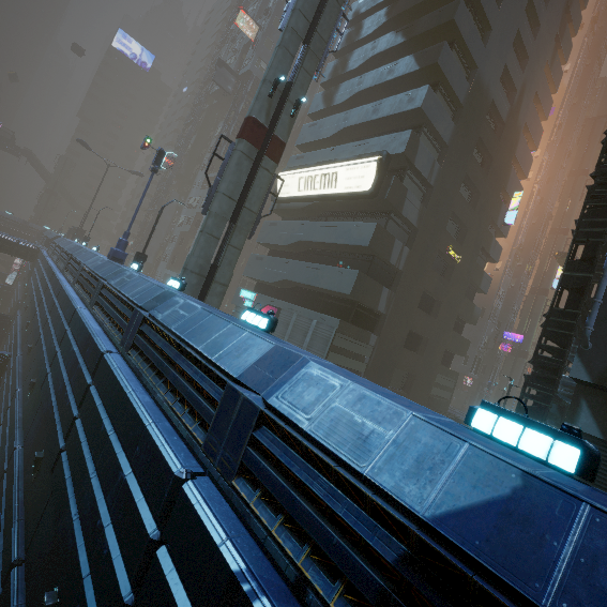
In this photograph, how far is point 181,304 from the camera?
359 inches

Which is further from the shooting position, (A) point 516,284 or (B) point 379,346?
(A) point 516,284

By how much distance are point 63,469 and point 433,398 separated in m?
25.8

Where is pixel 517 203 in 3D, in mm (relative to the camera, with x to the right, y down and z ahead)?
(18331, -8552, 29425)

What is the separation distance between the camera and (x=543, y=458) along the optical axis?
3823 millimetres

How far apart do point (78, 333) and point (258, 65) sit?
44265 millimetres

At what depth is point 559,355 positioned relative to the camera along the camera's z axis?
12.7 metres

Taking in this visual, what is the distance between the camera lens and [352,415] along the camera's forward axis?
4255 mm

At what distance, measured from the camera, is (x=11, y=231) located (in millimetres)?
62650

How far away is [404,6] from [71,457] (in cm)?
3260

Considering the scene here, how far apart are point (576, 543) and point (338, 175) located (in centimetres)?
2249

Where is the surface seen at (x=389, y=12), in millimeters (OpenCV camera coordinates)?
(6455, -22008, 25563)

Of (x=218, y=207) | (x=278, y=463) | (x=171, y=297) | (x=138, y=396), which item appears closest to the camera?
(x=278, y=463)

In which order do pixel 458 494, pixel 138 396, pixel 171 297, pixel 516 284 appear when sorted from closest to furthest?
1. pixel 458 494
2. pixel 138 396
3. pixel 171 297
4. pixel 516 284

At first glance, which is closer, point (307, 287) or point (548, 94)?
point (307, 287)

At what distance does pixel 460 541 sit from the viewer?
286 cm

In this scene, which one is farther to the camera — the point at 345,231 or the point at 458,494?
the point at 345,231

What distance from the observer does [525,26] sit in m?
26.1

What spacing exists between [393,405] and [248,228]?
12.8 m

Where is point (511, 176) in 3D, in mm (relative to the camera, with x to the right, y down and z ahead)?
(17857, -10984, 29501)

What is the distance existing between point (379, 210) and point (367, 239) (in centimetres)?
304

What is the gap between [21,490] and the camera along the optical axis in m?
11.6

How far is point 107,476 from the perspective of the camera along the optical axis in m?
6.71
